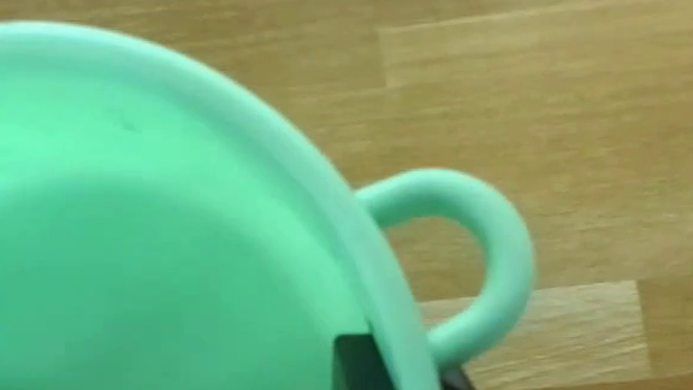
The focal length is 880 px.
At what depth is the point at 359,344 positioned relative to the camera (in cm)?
16.1

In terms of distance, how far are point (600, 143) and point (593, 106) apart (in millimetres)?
11

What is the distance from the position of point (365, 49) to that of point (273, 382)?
12.1 cm

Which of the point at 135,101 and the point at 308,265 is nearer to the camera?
the point at 135,101

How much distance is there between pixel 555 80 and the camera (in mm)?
264

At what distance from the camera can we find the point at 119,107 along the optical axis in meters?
0.147

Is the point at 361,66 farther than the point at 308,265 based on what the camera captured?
Yes

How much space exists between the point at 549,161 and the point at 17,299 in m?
0.153

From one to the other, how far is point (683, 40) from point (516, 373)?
0.105 metres

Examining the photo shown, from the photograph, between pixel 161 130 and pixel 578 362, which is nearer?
pixel 161 130

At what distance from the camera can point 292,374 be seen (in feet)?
0.580

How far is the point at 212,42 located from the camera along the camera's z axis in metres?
0.266

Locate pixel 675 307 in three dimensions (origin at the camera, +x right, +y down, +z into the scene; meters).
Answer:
(0.089, 0.031, 0.251)

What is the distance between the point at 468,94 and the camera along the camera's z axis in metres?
0.263

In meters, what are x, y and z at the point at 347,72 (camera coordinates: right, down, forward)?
(0.000, -0.035, 0.265)

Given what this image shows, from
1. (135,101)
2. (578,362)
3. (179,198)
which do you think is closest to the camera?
(135,101)

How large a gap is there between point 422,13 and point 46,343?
0.487 ft

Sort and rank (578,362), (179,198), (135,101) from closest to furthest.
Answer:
1. (135,101)
2. (179,198)
3. (578,362)

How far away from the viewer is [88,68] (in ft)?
0.448

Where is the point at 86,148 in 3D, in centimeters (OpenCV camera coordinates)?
(-4.8, -0.9, 16.1)

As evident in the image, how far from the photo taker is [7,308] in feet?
0.581

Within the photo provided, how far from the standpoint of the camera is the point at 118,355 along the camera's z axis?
0.594 ft

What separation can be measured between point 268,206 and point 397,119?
0.337ft
